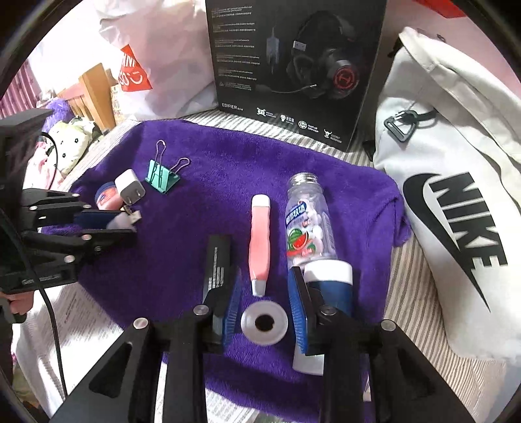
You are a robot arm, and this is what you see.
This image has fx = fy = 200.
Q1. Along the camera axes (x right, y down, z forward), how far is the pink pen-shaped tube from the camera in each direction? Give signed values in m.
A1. [-0.004, 0.017, 0.156]

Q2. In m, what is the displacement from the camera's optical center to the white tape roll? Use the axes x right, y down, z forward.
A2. [0.000, 0.061, 0.110]

